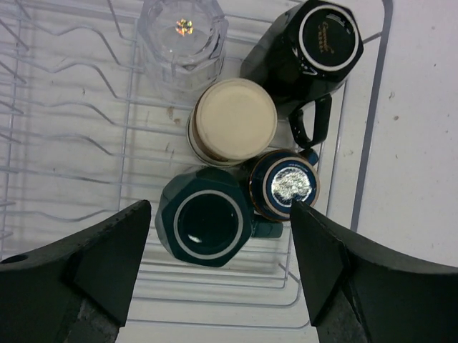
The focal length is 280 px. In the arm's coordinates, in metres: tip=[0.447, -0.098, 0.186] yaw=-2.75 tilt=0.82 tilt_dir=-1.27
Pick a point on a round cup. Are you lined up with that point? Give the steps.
Round cup: at (234, 120)
Spot straight below the gripper: (214, 208)
Offset right in the image ≈ 0.016 m
Offset up in the image ≈ 0.064 m
Image right, in the arm's axes = (cos(yaw), sin(yaw)) = (cos(-2.75), sin(-2.75)) = (-0.924, -0.382)
Image up, in the arm's axes = (-sin(yaw), cos(yaw)) = (0.382, -0.924)
Move = offset right · image right + offset up · image up = 0.016 · (-0.924, -0.382) + 0.064 · (0.382, -0.924) = (0.010, -0.065) m
Goal = tip + move = (0.447, -0.098) + (0.010, -0.065) = (0.457, -0.163) m
Length of the move = √(0.010² + (-0.065)²) = 0.066 m
Lined up (within 0.02 m)? 0.066 ≥ 0.02, so no
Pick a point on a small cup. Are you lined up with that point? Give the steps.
Small cup: at (284, 184)
Spot straight below the gripper: (214, 208)
Offset right in the image ≈ 0.060 m
Offset up in the image ≈ 0.013 m
Image right, in the arm's axes = (cos(yaw), sin(yaw)) = (cos(-2.75), sin(-2.75)) = (-0.924, -0.382)
Image up, in the arm's axes = (-sin(yaw), cos(yaw)) = (0.382, -0.924)
Move = offset right · image right + offset up · image up = 0.060 · (-0.924, -0.382) + 0.013 · (0.382, -0.924) = (-0.050, -0.035) m
Goal = tip + move = (0.447, -0.098) + (-0.050, -0.035) = (0.397, -0.133) m
Length of the move = √((-0.050)² + (-0.035)²) = 0.061 m
Lined up (within 0.02 m)? 0.061 ≥ 0.02, so no
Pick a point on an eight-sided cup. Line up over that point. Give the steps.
Eight-sided cup: at (206, 225)
Spot straight below the gripper: (214, 208)
Offset right in the image ≈ -0.006 m
Offset up in the image ≈ -0.011 m
Image right, in the arm's axes = (cos(yaw), sin(yaw)) = (cos(-2.75), sin(-2.75)) = (-0.924, -0.382)
Image up, in the arm's axes = (-sin(yaw), cos(yaw)) = (0.382, -0.924)
Move = offset right · image right + offset up · image up = -0.006 · (-0.924, -0.382) + (-0.011) · (0.382, -0.924) = (0.001, 0.012) m
Goal = tip + move = (0.447, -0.098) + (0.001, 0.012) = (0.448, -0.086) m
Length of the move = √(0.001² + 0.012²) = 0.012 m
Lined up already (within 0.02 m)? 0.012 < 0.02, so yes
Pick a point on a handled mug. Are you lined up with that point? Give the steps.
Handled mug: at (315, 43)
Spot straight below the gripper: (214, 208)
Offset right in the image ≈ 0.072 m
Offset up in the image ≈ 0.117 m
Image right, in the arm's axes = (cos(yaw), sin(yaw)) = (cos(-2.75), sin(-2.75)) = (-0.924, -0.382)
Image up, in the arm's axes = (-sin(yaw), cos(yaw)) = (0.382, -0.924)
Move = offset right · image right + offset up · image up = 0.072 · (-0.924, -0.382) + 0.117 · (0.382, -0.924) = (-0.022, -0.136) m
Goal = tip + move = (0.447, -0.098) + (-0.022, -0.136) = (0.425, -0.234) m
Length of the move = √((-0.022)² + (-0.136)²) = 0.138 m
Lined up (within 0.02 m)? 0.138 ≥ 0.02, so no
